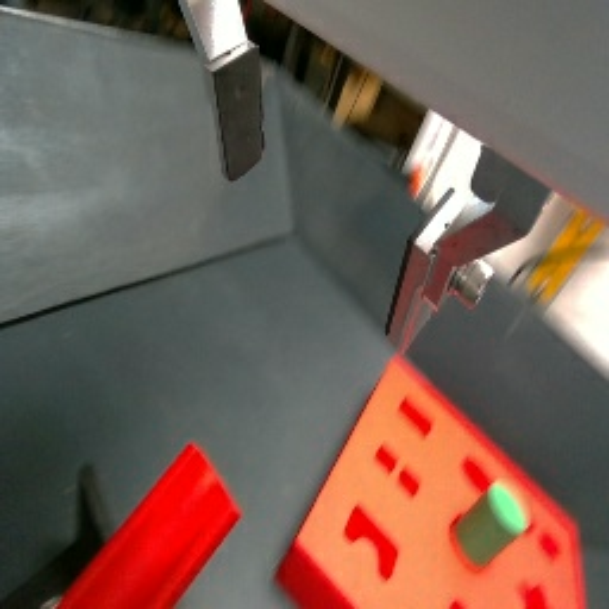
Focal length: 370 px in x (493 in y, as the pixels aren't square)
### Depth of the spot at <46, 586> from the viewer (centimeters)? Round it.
23 cm

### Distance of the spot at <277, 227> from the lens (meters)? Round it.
0.59 m

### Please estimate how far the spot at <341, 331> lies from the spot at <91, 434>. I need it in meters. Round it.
0.32 m

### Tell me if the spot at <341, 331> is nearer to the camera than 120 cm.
Yes

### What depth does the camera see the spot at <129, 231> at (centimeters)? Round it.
41 cm

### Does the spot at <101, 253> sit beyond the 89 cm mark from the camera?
No

